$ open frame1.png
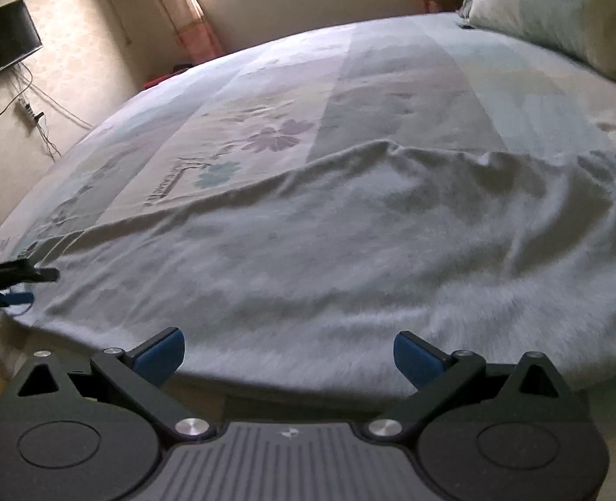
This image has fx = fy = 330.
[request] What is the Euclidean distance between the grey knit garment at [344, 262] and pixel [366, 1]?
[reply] 241.8 centimetres
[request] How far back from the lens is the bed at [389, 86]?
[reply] 49.2 centimetres
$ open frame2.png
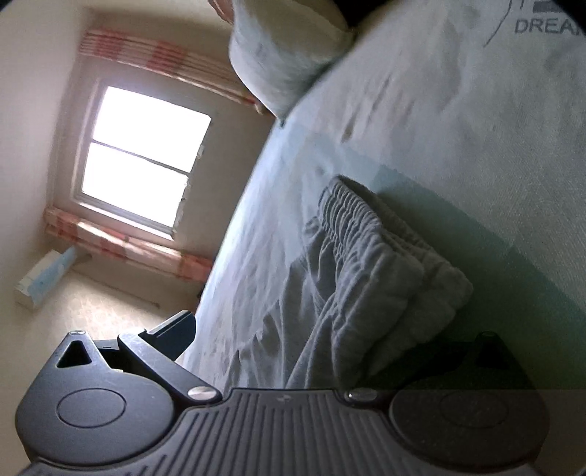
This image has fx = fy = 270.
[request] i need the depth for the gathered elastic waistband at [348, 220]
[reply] 13.3 centimetres
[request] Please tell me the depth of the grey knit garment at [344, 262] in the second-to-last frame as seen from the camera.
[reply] 25.1 centimetres
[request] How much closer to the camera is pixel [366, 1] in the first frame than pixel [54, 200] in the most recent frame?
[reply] 50.1 centimetres
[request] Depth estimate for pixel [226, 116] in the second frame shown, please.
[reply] 220.8 centimetres
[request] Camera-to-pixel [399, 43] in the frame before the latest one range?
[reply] 70.4 centimetres
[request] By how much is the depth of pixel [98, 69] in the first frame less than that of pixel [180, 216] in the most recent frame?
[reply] 90.6 centimetres
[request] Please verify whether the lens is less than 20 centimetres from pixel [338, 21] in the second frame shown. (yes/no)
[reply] no
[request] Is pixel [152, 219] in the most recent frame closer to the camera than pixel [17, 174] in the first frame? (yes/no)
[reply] no
